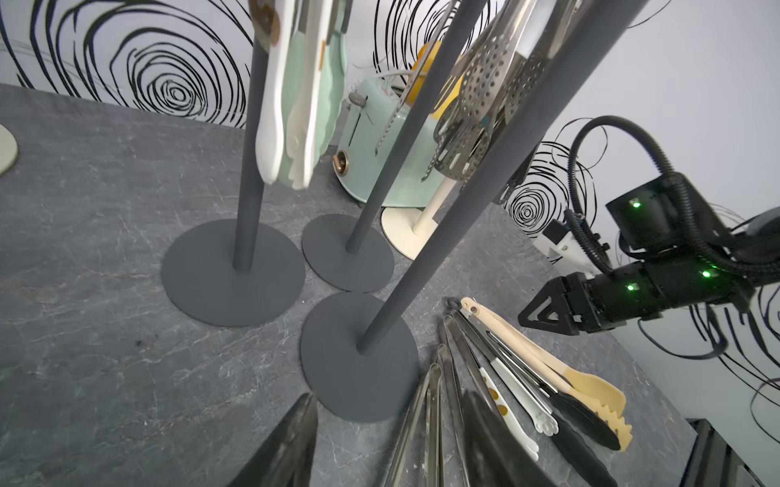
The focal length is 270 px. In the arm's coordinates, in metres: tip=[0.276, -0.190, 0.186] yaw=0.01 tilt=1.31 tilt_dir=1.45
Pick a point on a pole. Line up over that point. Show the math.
Pole: at (594, 36)
Where the gripper would land: (281, 483)
Gap right in the picture ≈ 0.043 m
Gap up in the picture ≈ 0.110 m
Picture right, in the arm's axes = (cos(yaw), sin(yaw)) = (cos(0.01), sin(0.01)) = (1.000, 0.010)
Picture up, in the arm's axes = (-sin(yaw), cos(yaw)) = (-0.010, 1.000)
Move = gap right × picture right + gap up × picture up = 0.043 × (1.000, 0.010) + 0.110 × (-0.010, 1.000) = (0.042, 0.110) m
Goal = tip + move = (0.276, -0.190) + (0.042, 0.110) = (0.318, -0.080) m
Length of the move = √(0.042² + 0.110²) = 0.118 m
Lined up already (within 0.02 m)? 0.118 ≥ 0.02, so no
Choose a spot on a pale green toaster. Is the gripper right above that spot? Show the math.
Pale green toaster: at (356, 163)
Where the gripper would land: (281, 483)
Gap right in the picture ≈ 0.001 m
Gap up in the picture ≈ 0.365 m
Picture right, in the arm's axes = (cos(yaw), sin(yaw)) = (cos(0.01), sin(0.01)) = (1.000, 0.010)
Picture up, in the arm's axes = (-sin(yaw), cos(yaw)) = (-0.010, 1.000)
Move = gap right × picture right + gap up × picture up = 0.001 × (1.000, 0.010) + 0.365 × (-0.010, 1.000) = (-0.003, 0.365) m
Goal = tip + move = (0.276, -0.190) + (-0.003, 0.365) = (0.273, 0.175) m
Length of the move = √((-0.003)² + 0.365²) = 0.365 m
Lined up (within 0.02 m)? 0.365 ≥ 0.02, so no
